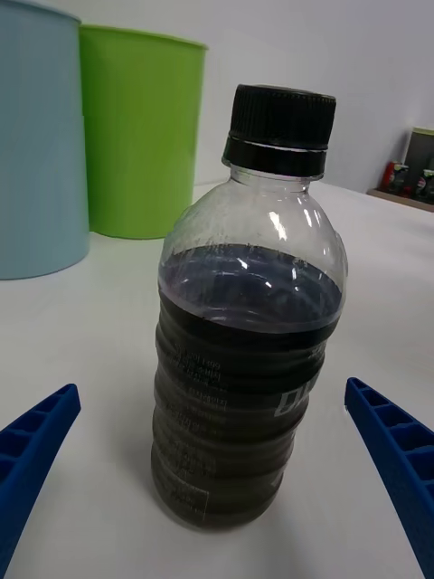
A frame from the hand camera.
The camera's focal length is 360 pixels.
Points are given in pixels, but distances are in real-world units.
<question>distance between pixel (248, 209) and pixel (381, 264)? Answer in a sentence.</question>
<answer>It's about 41.9 cm.</answer>
<question>Hey, which is nearer the camera, pixel (109, 11) or pixel (48, 243)? Answer in a sentence.</question>
<answer>Pixel (48, 243) sits closer.</answer>
<question>Estimate depth: pixel (375, 96). Answer in a sentence.</question>
<answer>I'd say 111.0 cm.</answer>
<question>Say which is more distant from the camera: pixel (226, 521) or pixel (187, 177). Answer in a sentence.</question>
<answer>Pixel (187, 177) is deeper.</answer>
<question>Does the camera see pixel (248, 209) at a greater distance than pixel (381, 264)?</question>
<answer>nope</answer>
